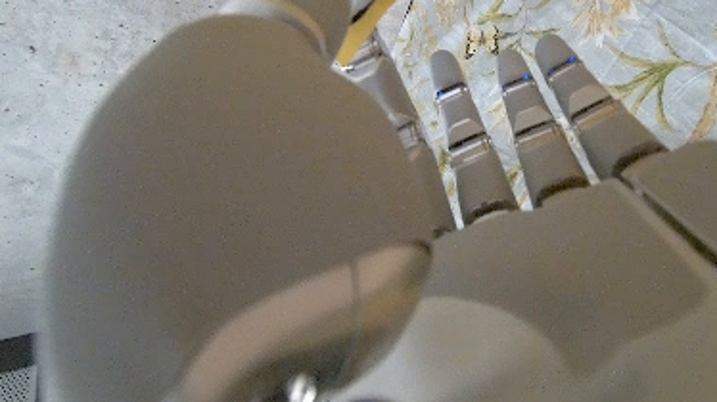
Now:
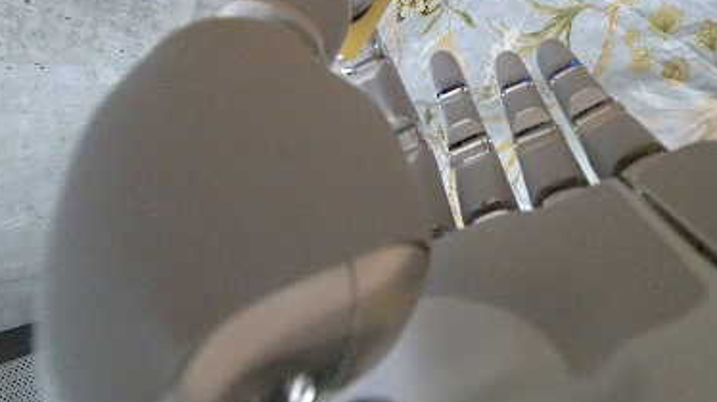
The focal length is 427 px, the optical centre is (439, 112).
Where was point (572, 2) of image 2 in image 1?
[667, 57]
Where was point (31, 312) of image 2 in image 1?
hidden
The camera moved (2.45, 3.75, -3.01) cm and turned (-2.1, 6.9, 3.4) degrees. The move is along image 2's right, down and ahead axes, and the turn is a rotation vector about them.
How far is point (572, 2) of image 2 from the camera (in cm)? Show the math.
Same point in image 1: (667, 57)
Lens distortion: small, but non-square pixels can throw off triangulation
Depth: about 52.2 cm
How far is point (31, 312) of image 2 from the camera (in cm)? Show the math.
Same point in image 1: hidden, so can't triangulate
Depth: about 112.5 cm
